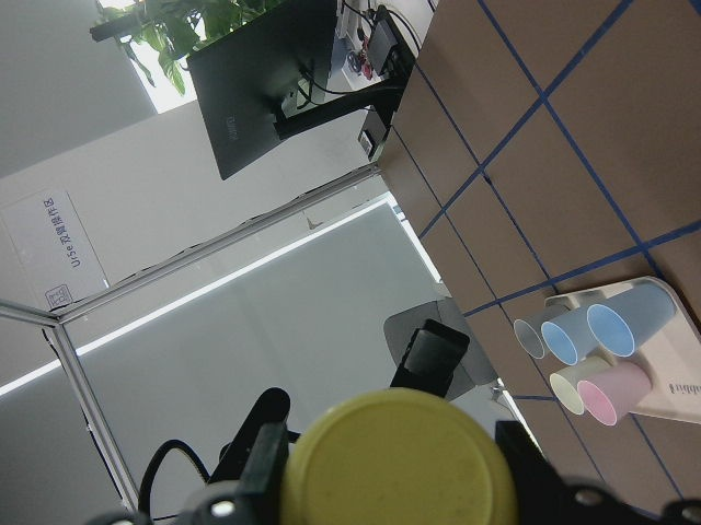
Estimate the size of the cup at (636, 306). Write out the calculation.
True span ≈ 10.3 cm
Edges: (599, 340), (658, 287)
Span in pixels = √((658 − 599)² + (340 − 287)²) = 79 px
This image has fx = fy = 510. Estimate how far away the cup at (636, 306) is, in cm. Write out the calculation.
Distance = focal length × true span ÷ span in pixels = 510 × 10.3 ÷ 79 = 66.5 cm
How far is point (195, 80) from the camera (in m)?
0.892
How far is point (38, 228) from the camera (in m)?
2.426
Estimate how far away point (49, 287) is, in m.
2.378
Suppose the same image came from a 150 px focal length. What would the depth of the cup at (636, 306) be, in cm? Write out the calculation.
Distance = focal length × true span ÷ span in pixels = 150 × 10.3 ÷ 79 = 19.6 cm
